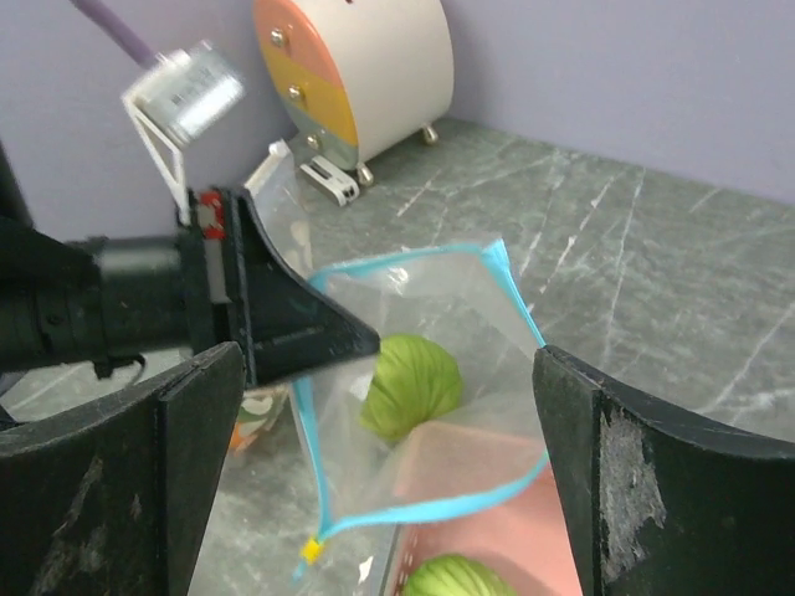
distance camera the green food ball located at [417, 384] 0.416 meters.
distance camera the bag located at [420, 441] 0.396 meters.
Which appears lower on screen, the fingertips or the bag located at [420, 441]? The bag located at [420, 441].
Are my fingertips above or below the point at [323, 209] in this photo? Below.
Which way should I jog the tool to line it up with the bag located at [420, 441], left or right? Right.
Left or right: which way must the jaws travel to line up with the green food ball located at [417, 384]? Right.
